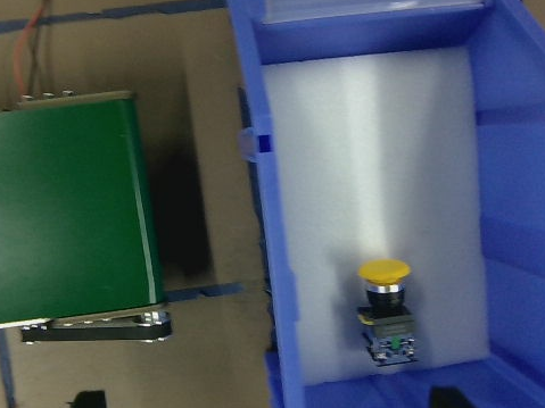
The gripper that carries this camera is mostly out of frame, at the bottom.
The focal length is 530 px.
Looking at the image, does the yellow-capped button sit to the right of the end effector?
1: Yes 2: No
1
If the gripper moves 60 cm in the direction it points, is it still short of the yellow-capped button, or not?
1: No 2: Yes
1
